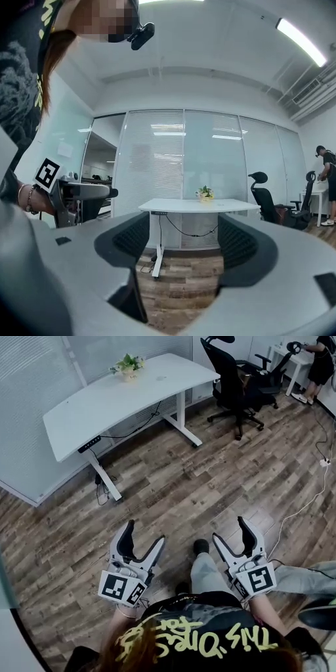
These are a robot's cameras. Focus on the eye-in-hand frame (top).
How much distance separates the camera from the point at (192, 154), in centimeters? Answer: 149.8 centimeters
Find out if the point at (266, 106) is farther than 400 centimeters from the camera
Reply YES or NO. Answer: NO
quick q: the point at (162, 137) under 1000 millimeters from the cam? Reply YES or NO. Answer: NO
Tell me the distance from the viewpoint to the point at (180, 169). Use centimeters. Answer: 147.8 centimeters
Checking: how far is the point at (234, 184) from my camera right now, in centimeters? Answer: 132.7 centimeters
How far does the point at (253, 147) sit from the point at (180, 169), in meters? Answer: 1.380 meters
